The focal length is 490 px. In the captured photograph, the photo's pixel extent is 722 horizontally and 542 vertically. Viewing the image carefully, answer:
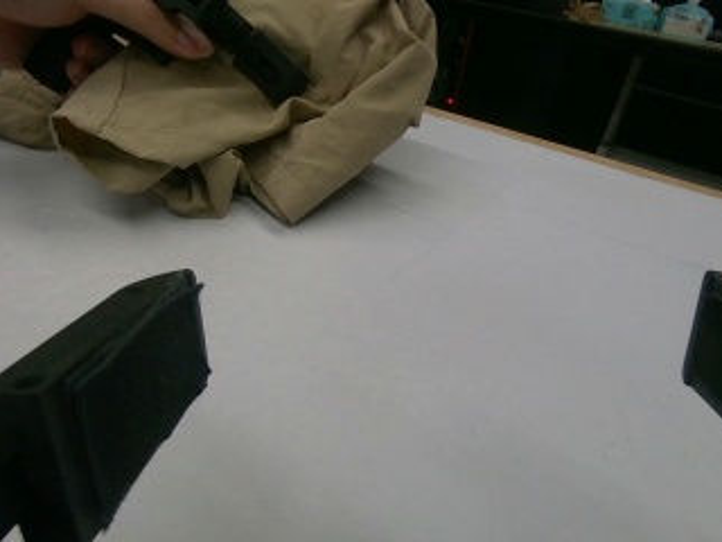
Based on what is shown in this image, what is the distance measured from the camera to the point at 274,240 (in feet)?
0.879

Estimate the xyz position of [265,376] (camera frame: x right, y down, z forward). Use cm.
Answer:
(-3.6, 4.0, 18.9)

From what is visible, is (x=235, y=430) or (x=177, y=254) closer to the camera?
(x=235, y=430)

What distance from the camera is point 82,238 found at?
0.255 metres

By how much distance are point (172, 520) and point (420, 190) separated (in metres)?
0.254

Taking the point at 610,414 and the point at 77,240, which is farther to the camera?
the point at 77,240

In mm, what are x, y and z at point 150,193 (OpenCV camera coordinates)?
(-126, -47, 306)

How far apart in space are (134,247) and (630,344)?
247 mm

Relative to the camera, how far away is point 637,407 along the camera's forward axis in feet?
0.624

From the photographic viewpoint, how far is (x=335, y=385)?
7.43 inches

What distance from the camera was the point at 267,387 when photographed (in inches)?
7.25

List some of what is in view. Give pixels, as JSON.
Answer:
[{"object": "cloth", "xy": [265, 125]}]

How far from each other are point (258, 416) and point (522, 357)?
0.370 ft

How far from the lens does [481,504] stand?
15.3 cm

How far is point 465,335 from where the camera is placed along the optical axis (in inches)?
8.62

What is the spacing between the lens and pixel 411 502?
5.97 inches

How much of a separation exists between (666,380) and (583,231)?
0.436 feet

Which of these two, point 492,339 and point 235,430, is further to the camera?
point 492,339
